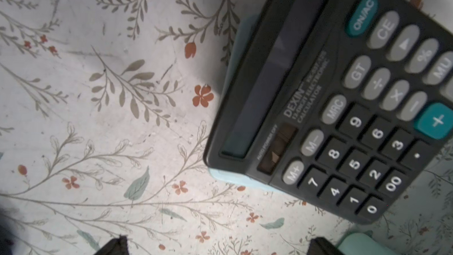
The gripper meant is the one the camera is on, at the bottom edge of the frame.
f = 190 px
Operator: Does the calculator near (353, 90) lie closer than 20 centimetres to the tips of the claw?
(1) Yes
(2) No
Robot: (1) Yes
